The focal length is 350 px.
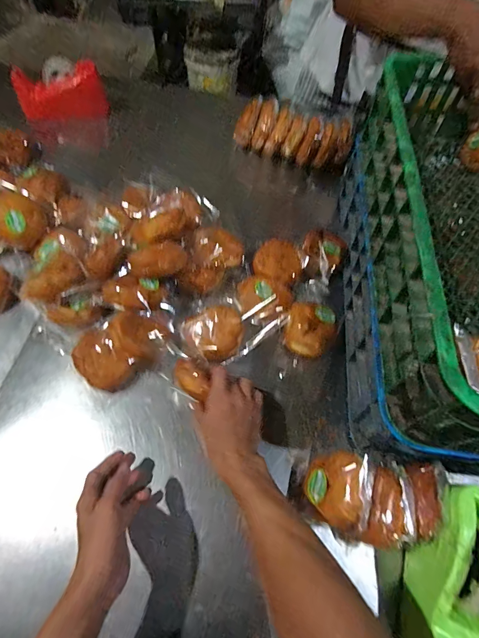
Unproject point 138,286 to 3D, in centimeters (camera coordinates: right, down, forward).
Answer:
(-16.6, -5.3, 57.2)

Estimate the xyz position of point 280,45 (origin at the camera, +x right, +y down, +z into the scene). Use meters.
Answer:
(0.271, -1.821, 2.306)

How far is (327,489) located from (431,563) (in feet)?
0.445

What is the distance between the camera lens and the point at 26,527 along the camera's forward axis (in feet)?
1.690

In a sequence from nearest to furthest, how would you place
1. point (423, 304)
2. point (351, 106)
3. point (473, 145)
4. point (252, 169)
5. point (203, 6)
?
point (423, 304)
point (473, 145)
point (252, 169)
point (351, 106)
point (203, 6)

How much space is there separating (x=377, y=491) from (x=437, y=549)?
82mm

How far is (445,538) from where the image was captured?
1.291ft

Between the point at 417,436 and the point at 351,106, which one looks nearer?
the point at 417,436

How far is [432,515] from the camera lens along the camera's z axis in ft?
1.353

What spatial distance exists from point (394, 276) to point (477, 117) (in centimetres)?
43.0

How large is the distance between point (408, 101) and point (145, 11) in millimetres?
2267

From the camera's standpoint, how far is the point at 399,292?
41.4 centimetres

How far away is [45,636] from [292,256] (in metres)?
0.592

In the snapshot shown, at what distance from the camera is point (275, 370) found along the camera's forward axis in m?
0.581

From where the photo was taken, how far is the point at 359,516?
413mm

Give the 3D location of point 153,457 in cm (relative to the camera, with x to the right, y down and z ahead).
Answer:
(-13.0, 21.0, 52.3)

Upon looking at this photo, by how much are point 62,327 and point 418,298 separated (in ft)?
1.795

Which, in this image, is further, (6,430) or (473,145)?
(473,145)

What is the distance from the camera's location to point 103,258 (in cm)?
59.2

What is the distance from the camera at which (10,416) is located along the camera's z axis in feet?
1.803

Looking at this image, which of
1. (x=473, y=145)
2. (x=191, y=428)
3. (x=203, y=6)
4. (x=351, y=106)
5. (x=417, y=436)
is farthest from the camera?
(x=203, y=6)

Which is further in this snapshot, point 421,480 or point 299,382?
point 299,382

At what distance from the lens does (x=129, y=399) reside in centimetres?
55.3
